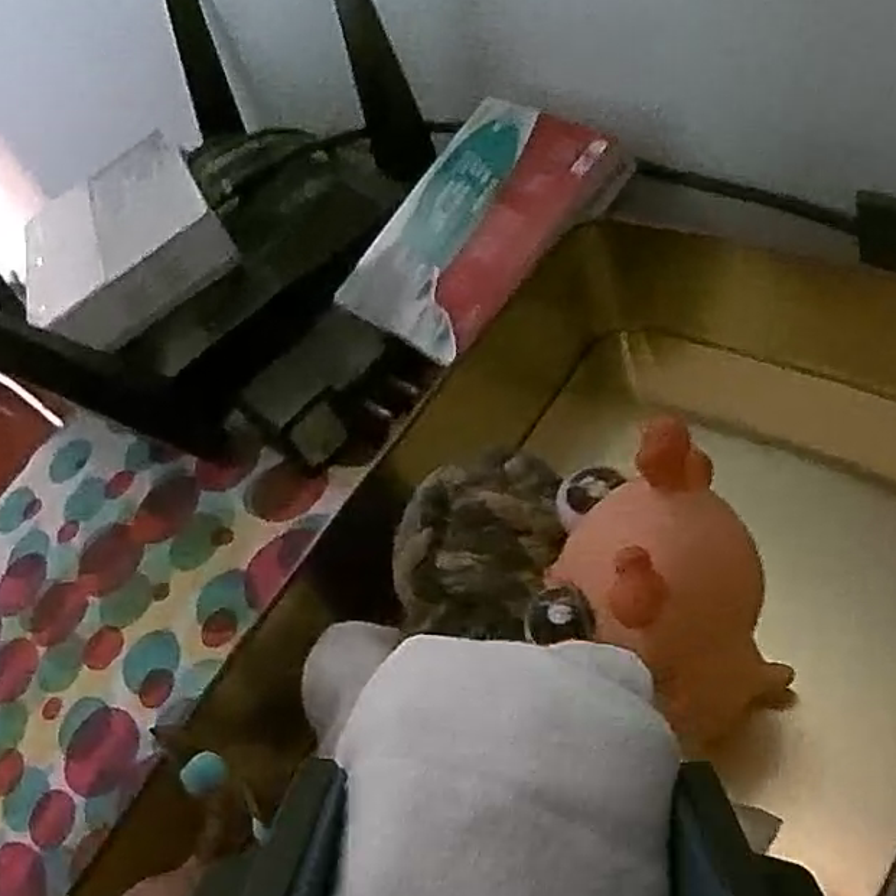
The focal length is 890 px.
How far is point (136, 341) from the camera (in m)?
0.328
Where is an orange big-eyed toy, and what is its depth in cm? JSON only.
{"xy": [660, 551], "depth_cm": 16.2}
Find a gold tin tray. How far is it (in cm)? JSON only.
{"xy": [867, 416], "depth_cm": 24.9}
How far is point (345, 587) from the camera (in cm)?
23.1
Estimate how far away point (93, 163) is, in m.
0.578
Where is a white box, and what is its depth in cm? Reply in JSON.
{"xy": [130, 240], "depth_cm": 32.1}
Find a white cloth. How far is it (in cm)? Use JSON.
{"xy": [507, 805], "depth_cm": 10.5}
